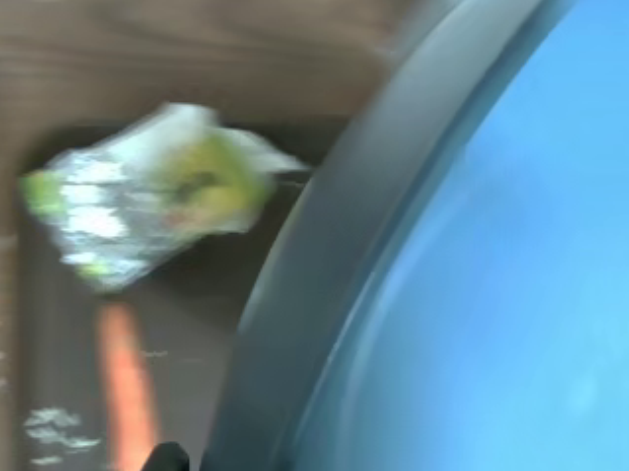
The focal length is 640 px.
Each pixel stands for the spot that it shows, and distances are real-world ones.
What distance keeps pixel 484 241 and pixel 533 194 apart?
0.44 inches

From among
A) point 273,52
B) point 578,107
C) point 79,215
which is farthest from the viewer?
point 273,52

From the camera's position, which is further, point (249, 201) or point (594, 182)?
point (249, 201)

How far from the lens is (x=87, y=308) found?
395 millimetres

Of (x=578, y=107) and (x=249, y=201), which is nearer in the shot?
(x=578, y=107)

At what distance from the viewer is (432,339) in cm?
11.7

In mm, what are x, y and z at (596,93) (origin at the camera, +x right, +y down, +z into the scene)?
(44, -23, 111)

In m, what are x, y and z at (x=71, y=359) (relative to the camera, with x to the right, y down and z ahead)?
(-0.151, 0.078, 0.380)

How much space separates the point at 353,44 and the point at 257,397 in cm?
51.5

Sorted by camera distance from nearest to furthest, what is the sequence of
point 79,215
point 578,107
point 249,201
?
point 578,107, point 79,215, point 249,201

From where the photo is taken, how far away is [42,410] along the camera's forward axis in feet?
1.20

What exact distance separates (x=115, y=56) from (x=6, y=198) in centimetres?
14.2

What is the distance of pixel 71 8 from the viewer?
0.47 meters

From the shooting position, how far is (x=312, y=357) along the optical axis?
6.2 cm

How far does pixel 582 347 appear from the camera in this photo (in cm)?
13.4

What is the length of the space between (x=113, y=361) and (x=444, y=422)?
0.31 metres

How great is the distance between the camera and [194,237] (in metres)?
0.44

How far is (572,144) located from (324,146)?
0.39 metres

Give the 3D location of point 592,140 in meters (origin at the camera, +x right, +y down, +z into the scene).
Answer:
(0.045, -0.016, 0.115)

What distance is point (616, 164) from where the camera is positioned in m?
0.12

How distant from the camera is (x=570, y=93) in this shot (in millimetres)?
109

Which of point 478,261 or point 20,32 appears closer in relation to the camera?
point 478,261
